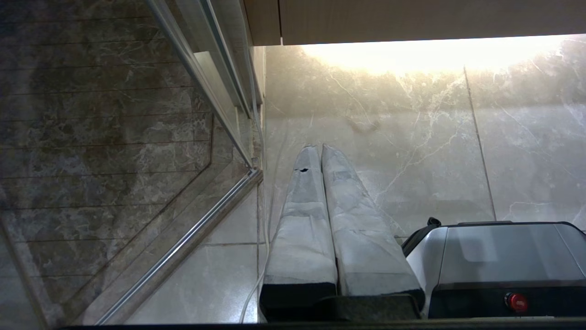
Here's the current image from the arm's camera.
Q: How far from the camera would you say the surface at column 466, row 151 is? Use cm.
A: 77.0 cm
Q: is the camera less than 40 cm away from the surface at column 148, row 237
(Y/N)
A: N
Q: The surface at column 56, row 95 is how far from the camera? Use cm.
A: 78.8 cm
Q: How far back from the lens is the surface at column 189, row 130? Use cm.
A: 76.3 cm
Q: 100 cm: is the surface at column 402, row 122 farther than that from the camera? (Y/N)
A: N
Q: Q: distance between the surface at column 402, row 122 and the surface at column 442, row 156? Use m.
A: 0.137 m
